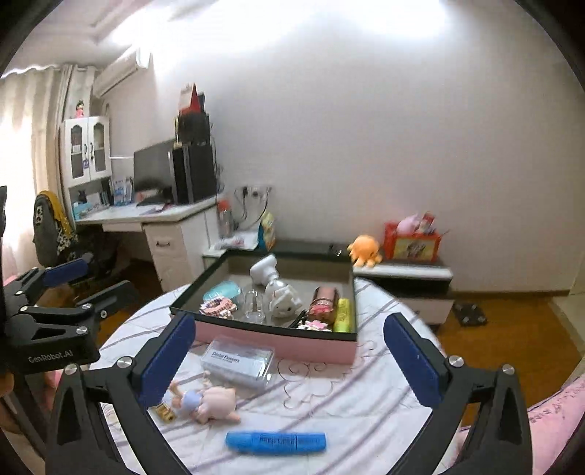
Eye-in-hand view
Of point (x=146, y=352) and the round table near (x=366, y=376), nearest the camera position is point (x=146, y=352).
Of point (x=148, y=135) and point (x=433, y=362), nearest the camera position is point (x=433, y=362).
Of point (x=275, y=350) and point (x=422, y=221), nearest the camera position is point (x=275, y=350).
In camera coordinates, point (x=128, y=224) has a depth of 1.182 m.
